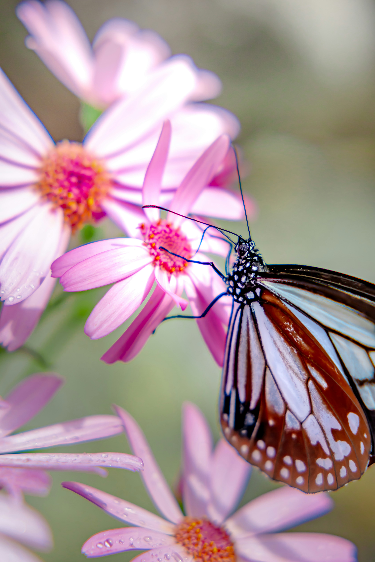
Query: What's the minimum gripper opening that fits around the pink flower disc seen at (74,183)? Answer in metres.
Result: about 0.014 m
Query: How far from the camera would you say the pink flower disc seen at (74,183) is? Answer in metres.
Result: about 0.074 m
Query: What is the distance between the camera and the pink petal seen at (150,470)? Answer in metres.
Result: about 0.073 m
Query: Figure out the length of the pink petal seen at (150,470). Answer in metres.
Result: about 0.021 m
